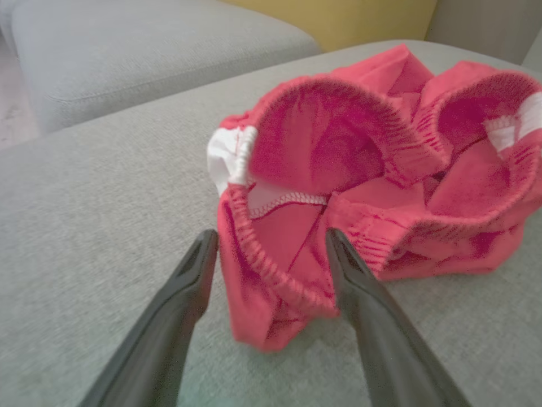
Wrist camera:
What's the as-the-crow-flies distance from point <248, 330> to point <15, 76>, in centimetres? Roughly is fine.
Approx. 197cm.
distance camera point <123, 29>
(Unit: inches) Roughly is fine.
Approx. 22in.
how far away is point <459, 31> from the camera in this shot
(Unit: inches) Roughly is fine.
Approx. 27in.
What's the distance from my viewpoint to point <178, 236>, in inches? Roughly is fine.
Approx. 6in.
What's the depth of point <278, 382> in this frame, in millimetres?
Approx. 100mm.
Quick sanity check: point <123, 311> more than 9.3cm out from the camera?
Yes.
